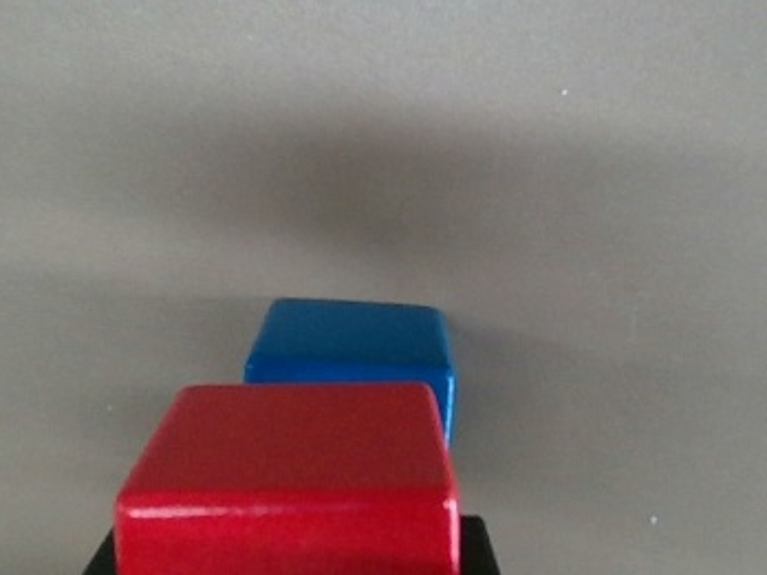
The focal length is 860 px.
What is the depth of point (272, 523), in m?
0.125
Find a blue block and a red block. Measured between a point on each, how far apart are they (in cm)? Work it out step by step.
Blue block: at (311, 342), depth ~ 21.5 cm
Red block: at (287, 510), depth ~ 12.5 cm
Difference across the image ~ 1.5 cm
Depth difference = 21.5 - 12.5 = 9.0 cm
Distance = sqrt(difference across the image**2 + depth difference**2) = sqrt(1.5**2 + 9.0**2) = 9.1 cm
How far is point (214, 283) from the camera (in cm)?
24.3
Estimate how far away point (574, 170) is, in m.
0.233
